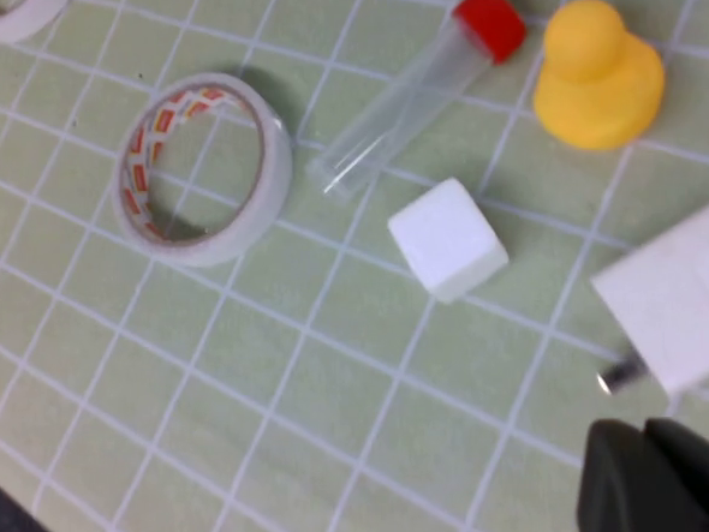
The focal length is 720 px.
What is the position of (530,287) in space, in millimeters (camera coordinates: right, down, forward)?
(72, 9, 297)

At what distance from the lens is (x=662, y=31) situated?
0.308 meters

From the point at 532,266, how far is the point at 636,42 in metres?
0.095

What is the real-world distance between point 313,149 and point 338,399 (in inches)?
4.83

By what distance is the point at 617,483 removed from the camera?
0.093 meters

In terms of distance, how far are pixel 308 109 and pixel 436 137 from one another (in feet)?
0.230

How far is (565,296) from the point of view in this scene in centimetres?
29.1

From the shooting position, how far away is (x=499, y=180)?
31.5 centimetres

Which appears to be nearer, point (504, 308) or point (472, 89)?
point (504, 308)

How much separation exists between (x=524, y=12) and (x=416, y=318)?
0.148 metres

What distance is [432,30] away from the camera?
13.72 inches

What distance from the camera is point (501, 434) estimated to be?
0.286m

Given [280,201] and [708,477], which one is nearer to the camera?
[708,477]

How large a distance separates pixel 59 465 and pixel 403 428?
18.1 centimetres

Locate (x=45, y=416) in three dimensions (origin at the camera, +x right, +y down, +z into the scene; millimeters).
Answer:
(-159, 77, 372)

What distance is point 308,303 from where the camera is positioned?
0.333 m

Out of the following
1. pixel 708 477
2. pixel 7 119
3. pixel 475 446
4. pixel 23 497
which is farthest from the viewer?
pixel 7 119

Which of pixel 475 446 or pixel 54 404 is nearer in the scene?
pixel 475 446

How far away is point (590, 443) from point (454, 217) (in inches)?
7.14

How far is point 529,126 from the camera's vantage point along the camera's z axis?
12.48 inches

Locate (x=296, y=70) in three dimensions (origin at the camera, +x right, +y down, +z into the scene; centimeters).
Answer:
(-3.0, -10.0, 37.1)

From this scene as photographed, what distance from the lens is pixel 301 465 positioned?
0.314m

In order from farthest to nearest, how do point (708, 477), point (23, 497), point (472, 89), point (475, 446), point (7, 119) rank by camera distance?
point (7, 119), point (23, 497), point (472, 89), point (475, 446), point (708, 477)
